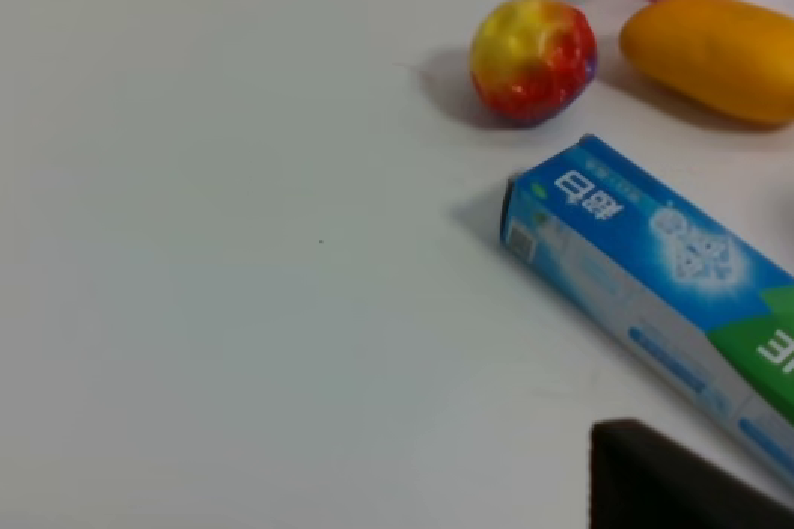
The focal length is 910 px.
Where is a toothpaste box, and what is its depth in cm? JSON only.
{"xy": [689, 296], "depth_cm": 34.5}
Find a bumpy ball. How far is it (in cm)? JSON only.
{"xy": [535, 47], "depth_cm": 42.5}
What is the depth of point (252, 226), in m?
0.428
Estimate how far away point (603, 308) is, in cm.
37.7
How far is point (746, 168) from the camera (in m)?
0.446
